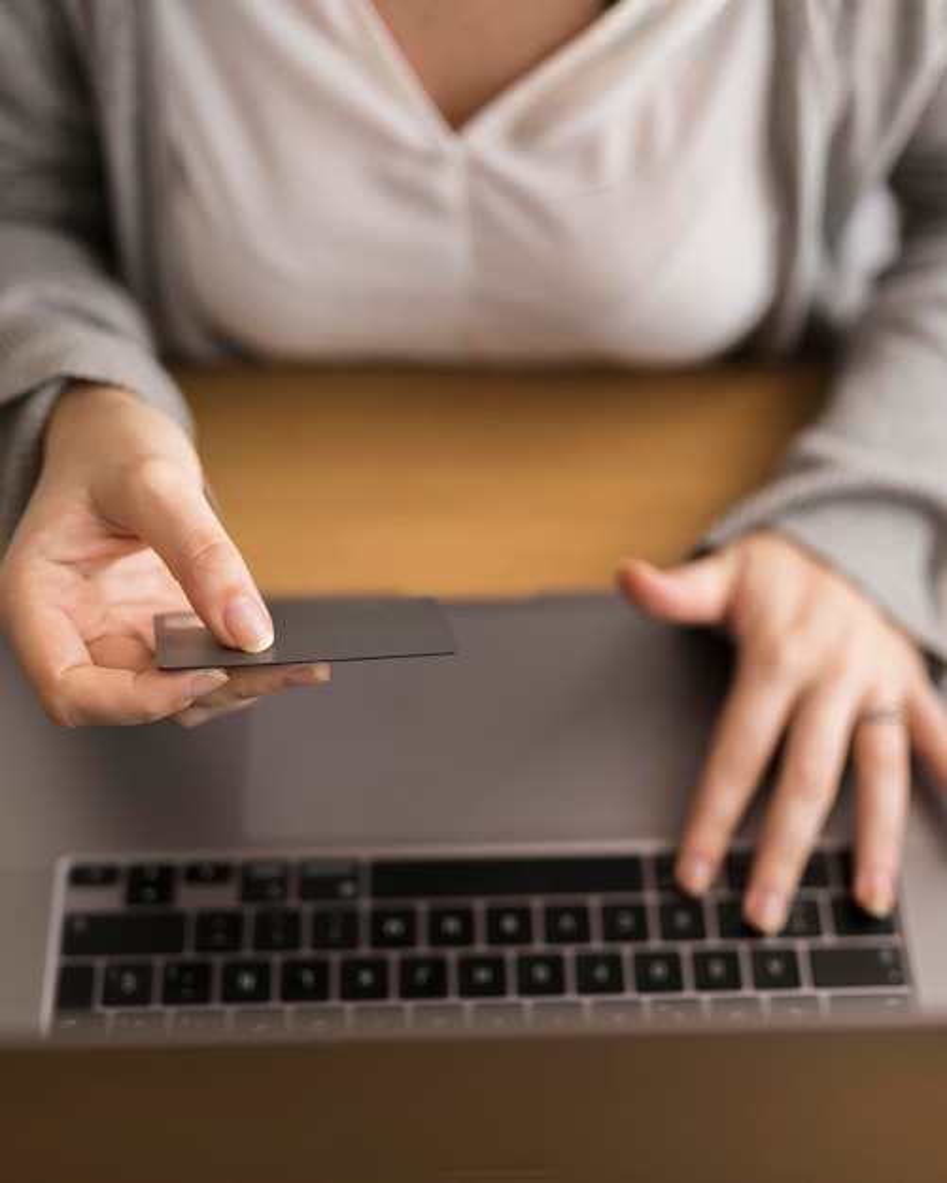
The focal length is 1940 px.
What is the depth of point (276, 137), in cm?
71.1
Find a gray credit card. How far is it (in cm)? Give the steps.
Pixel: (314, 634)
Endpoints: (155, 645), (447, 626)
Size in the image = sqrt((447 - 155)^2 + (645 - 626)^2) = 293 px
True size: about 7.8 cm
Distance from the camera = focal length * true size / size in the image = 1940 * 7.8 / 293 = 51.6 cm
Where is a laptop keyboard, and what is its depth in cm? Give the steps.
Pixel: (452, 947)
Endpoints: (51, 947), (906, 955)
Size in the image = sqrt((906 - 51)^2 + (955 - 947)^2) = 855 px
True size: about 28.1 cm
Distance from the camera = focal length * true size / size in the image = 1940 * 28.1 / 855 = 63.8 cm
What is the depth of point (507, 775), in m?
0.678
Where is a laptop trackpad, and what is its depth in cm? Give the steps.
Pixel: (492, 736)
Endpoints: (246, 777), (719, 694)
Size in the image = sqrt((719 - 246)^2 + (777 - 694)^2) = 480 px
True size: about 17.0 cm
Distance from the camera = focal length * true size / size in the image = 1940 * 17.0 / 480 = 68.7 cm
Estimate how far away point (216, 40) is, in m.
0.694
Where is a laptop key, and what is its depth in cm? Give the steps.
Pixel: (505, 877)
Endpoints: (373, 879), (639, 874)
Size in the image = sqrt((639 - 373)^2 + (879 - 874)^2) = 266 px
True size: about 9.0 cm
Distance from the camera = focal length * true size / size in the image = 1940 * 9.0 / 266 = 65.6 cm
